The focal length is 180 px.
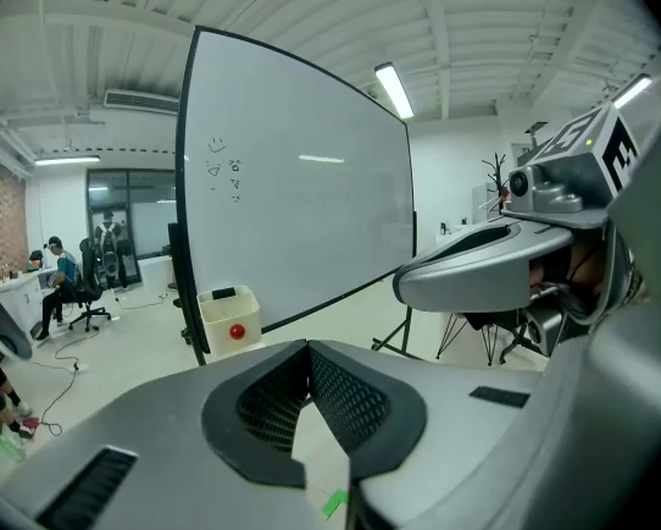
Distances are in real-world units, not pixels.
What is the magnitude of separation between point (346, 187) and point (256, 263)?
43.2 centimetres

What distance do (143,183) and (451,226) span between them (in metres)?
6.568

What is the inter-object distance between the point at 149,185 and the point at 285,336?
4653 millimetres

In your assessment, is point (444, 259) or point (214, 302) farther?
point (214, 302)

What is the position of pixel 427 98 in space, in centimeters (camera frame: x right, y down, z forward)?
(158.2, -249.6, 203.5)

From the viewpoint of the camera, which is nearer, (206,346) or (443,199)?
(206,346)

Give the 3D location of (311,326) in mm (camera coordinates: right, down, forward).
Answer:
(-204, 696, 2026)

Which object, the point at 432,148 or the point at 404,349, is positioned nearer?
the point at 404,349

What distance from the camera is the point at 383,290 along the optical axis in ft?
9.530

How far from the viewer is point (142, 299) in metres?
2.259

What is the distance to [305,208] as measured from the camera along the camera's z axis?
0.535 meters

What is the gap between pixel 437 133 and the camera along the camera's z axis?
8.527 ft

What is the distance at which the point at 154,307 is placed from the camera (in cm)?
210.0

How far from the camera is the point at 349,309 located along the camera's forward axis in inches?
94.39

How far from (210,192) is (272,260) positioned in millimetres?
237

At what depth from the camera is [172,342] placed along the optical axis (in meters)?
1.487

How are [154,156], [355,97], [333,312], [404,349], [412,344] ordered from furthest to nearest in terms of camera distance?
[154,156]
[333,312]
[412,344]
[404,349]
[355,97]

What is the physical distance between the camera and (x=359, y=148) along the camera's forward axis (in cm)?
67.1

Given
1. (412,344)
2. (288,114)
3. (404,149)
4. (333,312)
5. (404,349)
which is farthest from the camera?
(333,312)

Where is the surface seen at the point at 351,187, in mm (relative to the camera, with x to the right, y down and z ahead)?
(86, -296, 668)

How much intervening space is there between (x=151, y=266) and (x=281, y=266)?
3772 millimetres

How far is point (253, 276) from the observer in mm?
454

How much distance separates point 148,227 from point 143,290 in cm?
152.3
